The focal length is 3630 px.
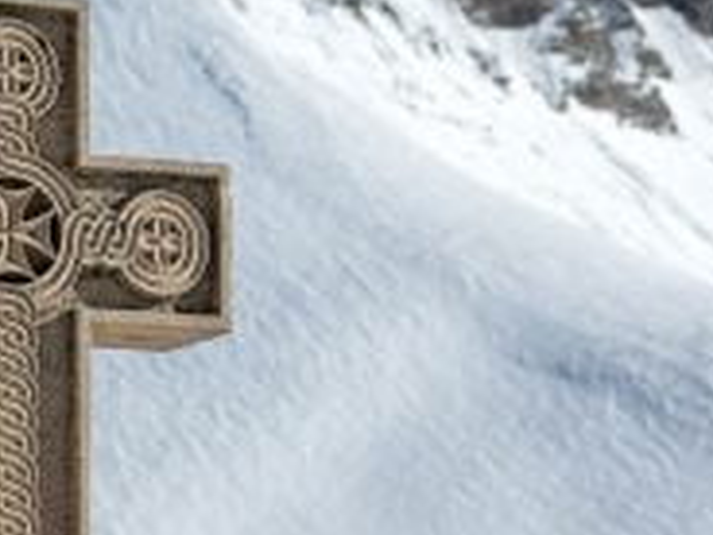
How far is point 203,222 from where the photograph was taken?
10171mm

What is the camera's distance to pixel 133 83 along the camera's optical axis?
60333 millimetres

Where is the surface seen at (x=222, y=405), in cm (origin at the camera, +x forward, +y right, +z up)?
(5175, -191, -196)

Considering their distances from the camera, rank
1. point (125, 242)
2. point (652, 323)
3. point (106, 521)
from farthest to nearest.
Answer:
point (652, 323)
point (106, 521)
point (125, 242)

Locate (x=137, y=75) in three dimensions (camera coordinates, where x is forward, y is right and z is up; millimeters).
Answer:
(60708, -3666, 3212)

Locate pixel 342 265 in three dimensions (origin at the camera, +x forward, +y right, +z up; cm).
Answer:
(5622, -21, 3)

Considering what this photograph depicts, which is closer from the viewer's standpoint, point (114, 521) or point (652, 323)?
point (114, 521)

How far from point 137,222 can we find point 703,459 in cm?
4356

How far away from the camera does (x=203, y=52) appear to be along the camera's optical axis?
61.9 m

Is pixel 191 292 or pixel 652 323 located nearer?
pixel 191 292

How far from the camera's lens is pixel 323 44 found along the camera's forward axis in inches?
2879

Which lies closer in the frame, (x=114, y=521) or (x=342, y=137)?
(x=114, y=521)

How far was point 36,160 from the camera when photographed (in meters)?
9.85

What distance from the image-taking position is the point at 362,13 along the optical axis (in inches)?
3117

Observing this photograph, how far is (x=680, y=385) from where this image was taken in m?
55.0

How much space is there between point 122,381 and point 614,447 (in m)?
7.27

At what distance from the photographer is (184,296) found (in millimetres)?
10125

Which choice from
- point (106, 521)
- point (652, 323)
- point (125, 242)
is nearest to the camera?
point (125, 242)

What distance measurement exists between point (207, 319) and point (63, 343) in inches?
19.8

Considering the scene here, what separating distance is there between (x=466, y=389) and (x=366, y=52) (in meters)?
22.5

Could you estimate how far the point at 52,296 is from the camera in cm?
980

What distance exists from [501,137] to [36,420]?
69361 mm

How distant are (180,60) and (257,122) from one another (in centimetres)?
230
